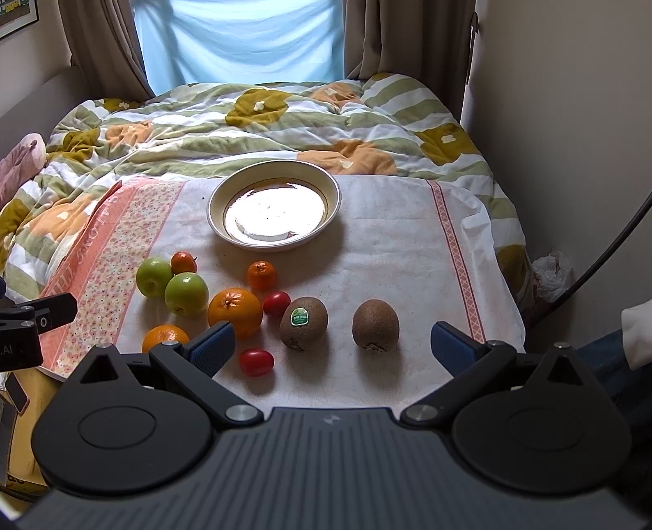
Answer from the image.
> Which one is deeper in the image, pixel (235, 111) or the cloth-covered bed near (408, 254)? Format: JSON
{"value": "pixel (235, 111)"}
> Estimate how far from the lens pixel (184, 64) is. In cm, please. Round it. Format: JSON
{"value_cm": 132}
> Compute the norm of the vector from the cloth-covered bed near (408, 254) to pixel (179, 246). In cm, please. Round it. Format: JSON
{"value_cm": 34}
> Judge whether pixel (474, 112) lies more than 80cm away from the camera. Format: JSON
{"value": true}
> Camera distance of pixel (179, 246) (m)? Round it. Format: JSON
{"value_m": 0.43}
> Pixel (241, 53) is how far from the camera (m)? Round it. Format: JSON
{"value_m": 1.31}
